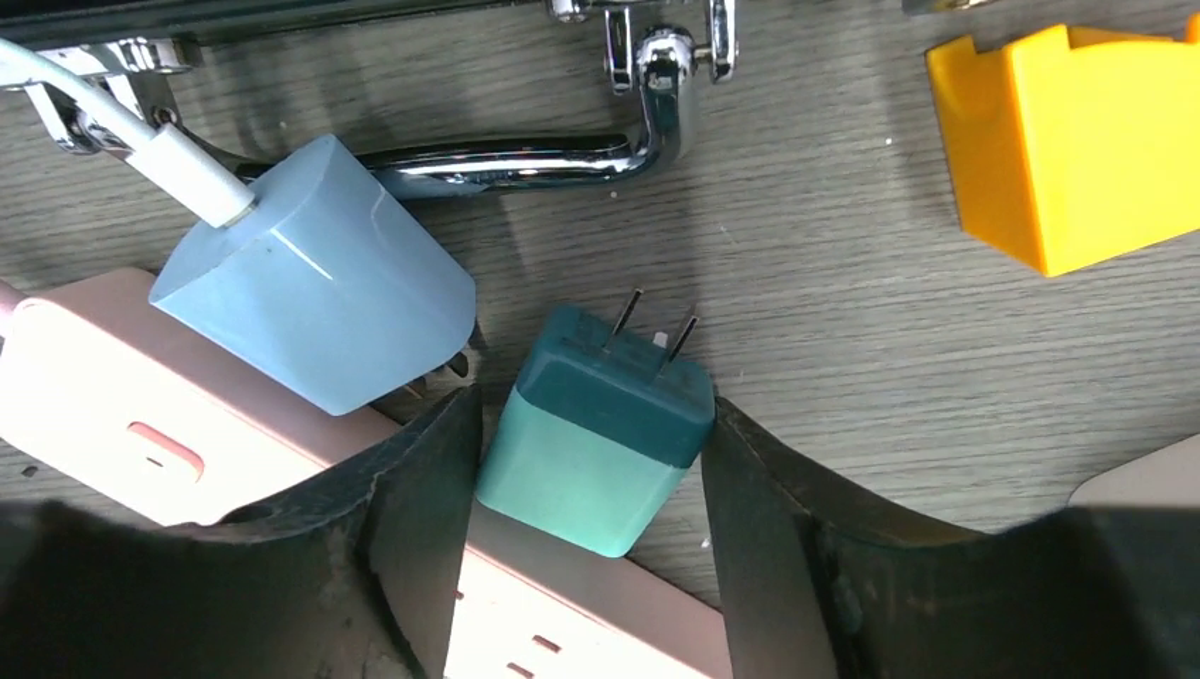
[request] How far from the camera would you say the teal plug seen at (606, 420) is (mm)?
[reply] 124
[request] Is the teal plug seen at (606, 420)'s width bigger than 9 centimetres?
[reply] Nope
